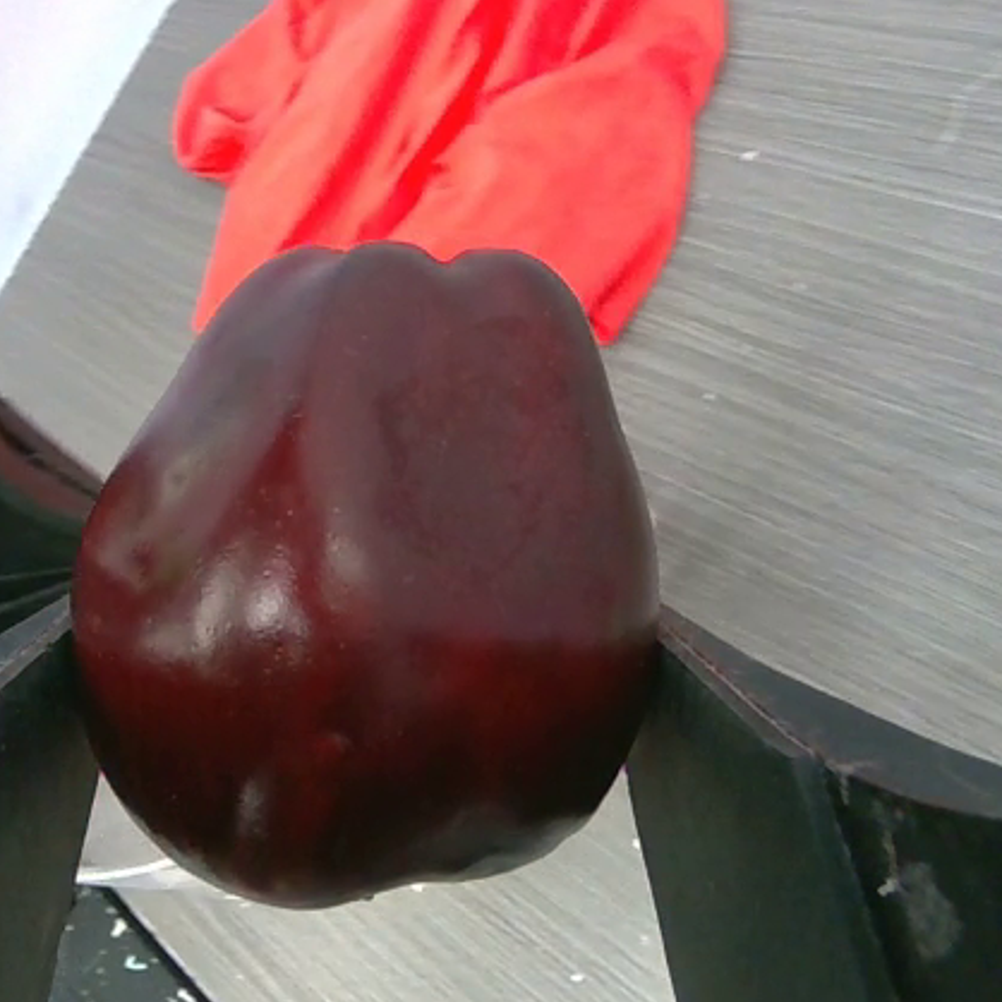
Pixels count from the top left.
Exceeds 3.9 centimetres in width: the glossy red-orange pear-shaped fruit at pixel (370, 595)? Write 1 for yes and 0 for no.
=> 1
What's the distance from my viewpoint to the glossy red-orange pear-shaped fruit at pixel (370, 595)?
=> 9.9 centimetres
